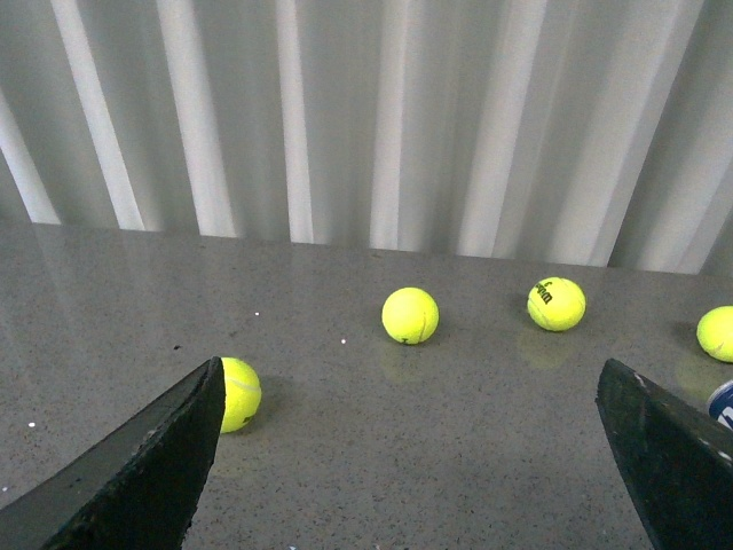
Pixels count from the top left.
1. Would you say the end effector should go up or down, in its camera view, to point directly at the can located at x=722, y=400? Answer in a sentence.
In the camera picture, the vertical way to aim at the can located at x=722, y=400 is down.
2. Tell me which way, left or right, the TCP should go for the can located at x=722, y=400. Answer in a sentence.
Relative to my fingers, the can located at x=722, y=400 is on my right.
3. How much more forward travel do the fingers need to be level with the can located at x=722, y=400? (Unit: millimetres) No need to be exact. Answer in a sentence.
To be level with the can located at x=722, y=400, the gripper must still advance 189 mm.
